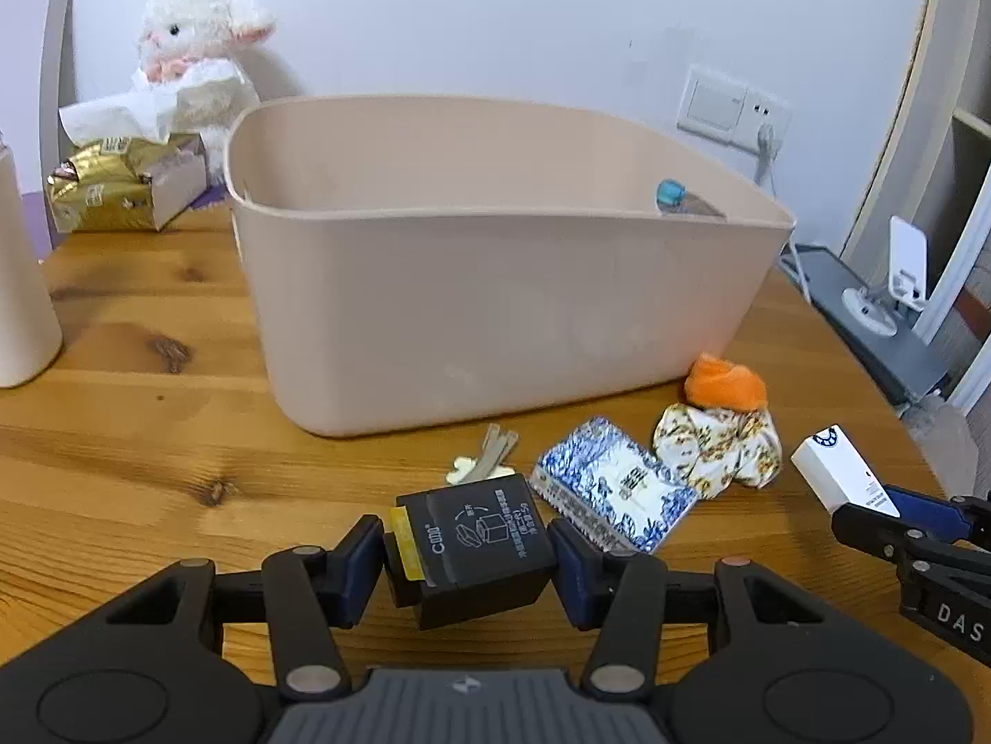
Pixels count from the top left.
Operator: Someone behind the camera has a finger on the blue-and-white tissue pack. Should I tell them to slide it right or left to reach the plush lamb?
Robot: left
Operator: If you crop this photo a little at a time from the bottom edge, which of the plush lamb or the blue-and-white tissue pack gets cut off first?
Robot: the blue-and-white tissue pack
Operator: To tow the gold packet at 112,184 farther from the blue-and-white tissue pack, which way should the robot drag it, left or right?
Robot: left
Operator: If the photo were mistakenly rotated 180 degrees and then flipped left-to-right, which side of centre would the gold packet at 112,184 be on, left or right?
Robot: left
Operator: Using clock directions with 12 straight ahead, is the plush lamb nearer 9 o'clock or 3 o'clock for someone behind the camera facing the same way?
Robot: 9 o'clock
